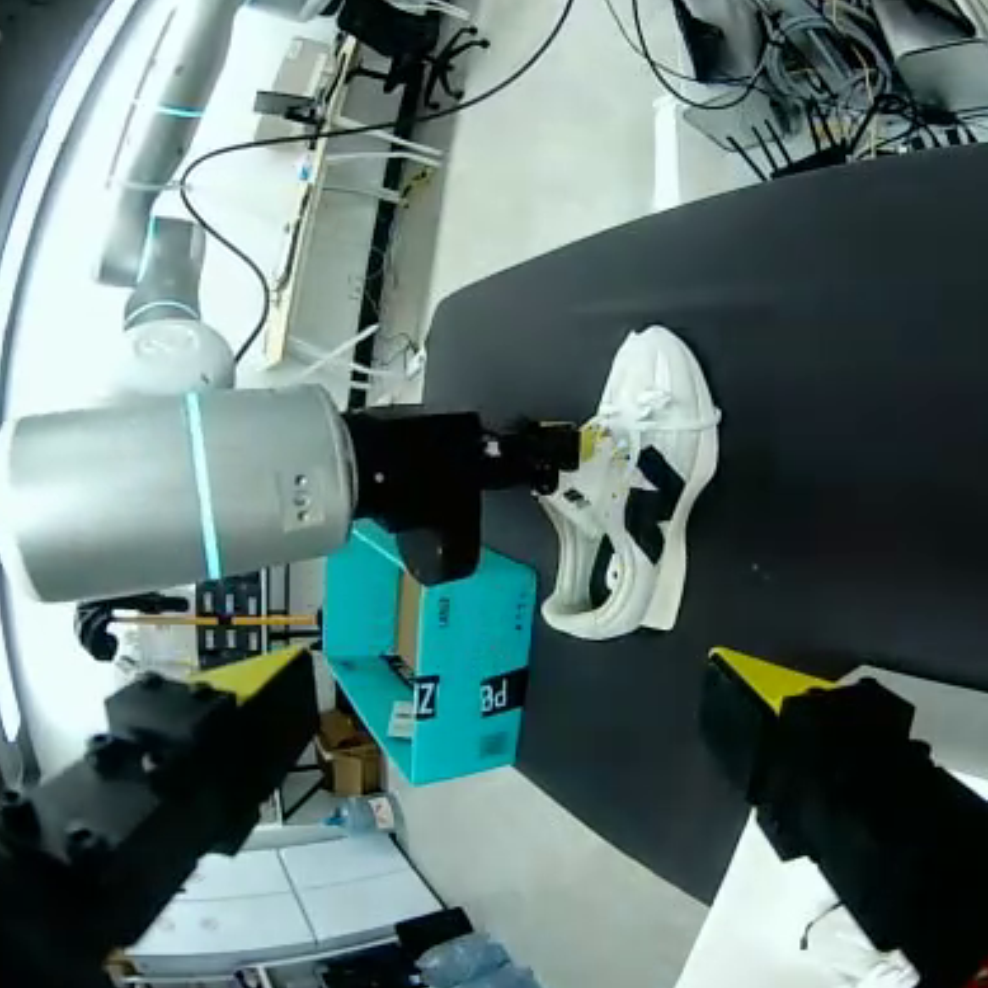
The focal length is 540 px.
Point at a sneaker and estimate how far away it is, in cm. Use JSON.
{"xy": [623, 506], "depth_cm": 43.5}
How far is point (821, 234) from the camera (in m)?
0.358
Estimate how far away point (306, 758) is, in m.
3.411
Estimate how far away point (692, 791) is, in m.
0.428
